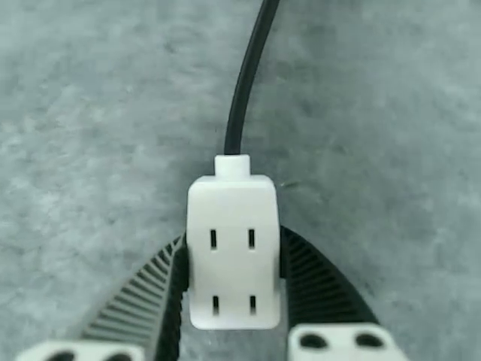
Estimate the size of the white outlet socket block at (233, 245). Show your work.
Actual span ≈ 5.6 cm
Edge pixels: (232, 156), (234, 329)
Apparent span = sqrt((234 - 232)^2 + (329 - 156)^2) = 173 px
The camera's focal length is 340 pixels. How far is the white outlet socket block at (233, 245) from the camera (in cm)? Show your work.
Depth = focal length * actual span / apparent span = 340 * 5.6 / 173 = 11.0 cm
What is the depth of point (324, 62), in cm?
13.0
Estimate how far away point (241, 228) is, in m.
0.11
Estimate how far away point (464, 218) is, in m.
0.14
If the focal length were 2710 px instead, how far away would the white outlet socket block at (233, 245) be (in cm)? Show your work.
Depth = focal length * actual span / apparent span = 2710 * 5.6 / 173 = 87.7 cm
